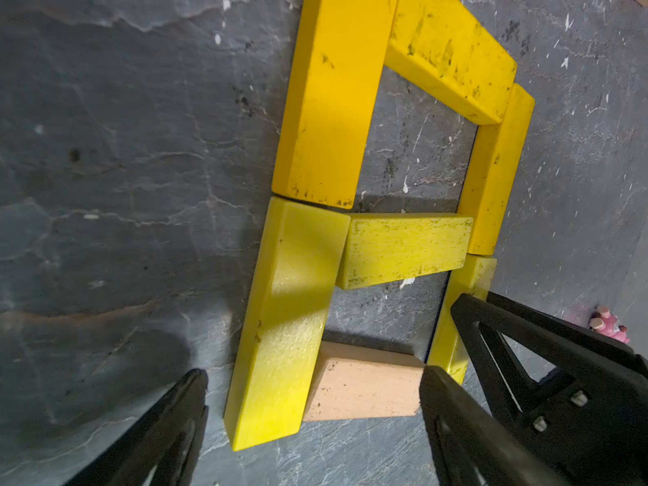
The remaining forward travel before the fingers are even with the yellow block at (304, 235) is 2.4 cm.
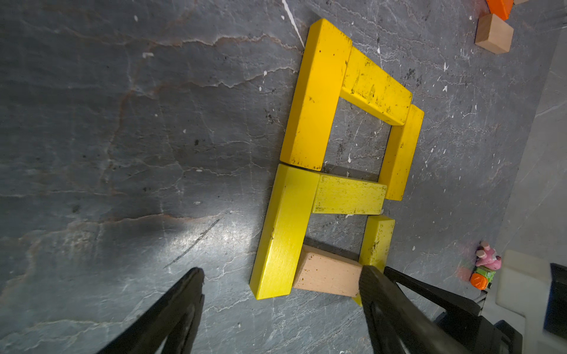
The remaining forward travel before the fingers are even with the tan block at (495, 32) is 24.7 cm.
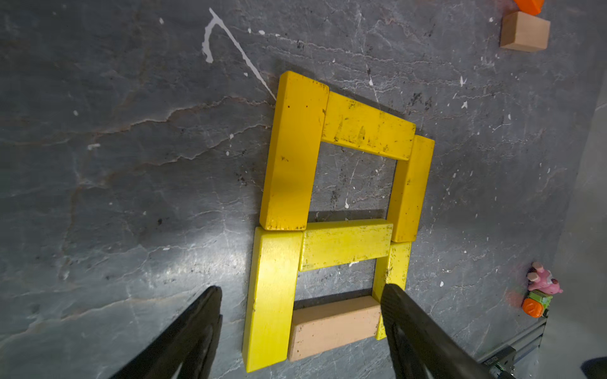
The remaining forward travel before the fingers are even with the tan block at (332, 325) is 4.2 cm.
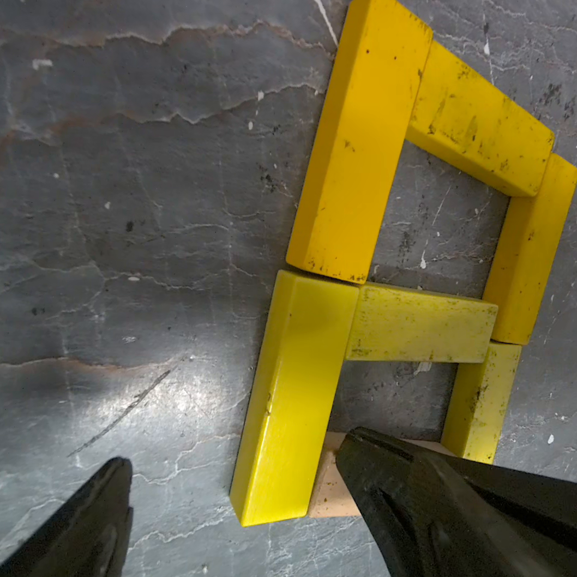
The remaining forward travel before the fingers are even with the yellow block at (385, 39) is 8.1 cm.
